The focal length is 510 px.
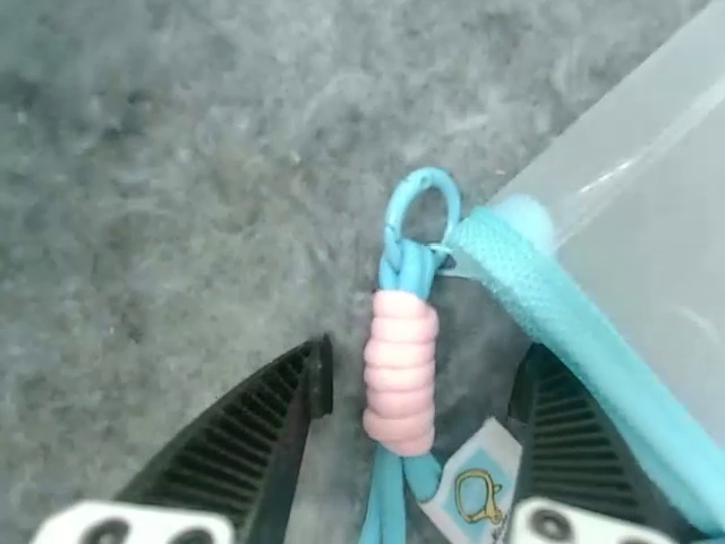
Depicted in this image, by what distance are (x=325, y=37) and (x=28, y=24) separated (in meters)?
0.062

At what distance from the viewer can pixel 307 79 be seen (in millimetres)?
113

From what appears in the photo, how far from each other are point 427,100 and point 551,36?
0.031 m

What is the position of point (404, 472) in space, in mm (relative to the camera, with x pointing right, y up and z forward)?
(8, -50, 129)

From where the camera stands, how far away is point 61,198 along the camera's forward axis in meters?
0.112

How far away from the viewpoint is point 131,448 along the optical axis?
123 mm

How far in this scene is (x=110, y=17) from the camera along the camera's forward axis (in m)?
0.107

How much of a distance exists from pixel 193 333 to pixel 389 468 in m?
0.058

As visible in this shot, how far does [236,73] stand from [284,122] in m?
0.014

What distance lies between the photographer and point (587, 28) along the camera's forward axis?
0.116 m

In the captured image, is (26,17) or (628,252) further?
(628,252)

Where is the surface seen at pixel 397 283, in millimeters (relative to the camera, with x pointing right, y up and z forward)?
(6, -3, 119)

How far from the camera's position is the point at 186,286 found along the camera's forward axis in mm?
118

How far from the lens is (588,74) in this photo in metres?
0.118

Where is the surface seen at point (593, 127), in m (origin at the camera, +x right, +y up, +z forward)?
(0.052, 0.034, 0.120)

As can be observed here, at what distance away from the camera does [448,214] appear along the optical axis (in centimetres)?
12.0

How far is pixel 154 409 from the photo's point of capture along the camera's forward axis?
0.400ft

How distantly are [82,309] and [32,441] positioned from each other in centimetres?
3.4

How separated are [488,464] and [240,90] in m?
0.108
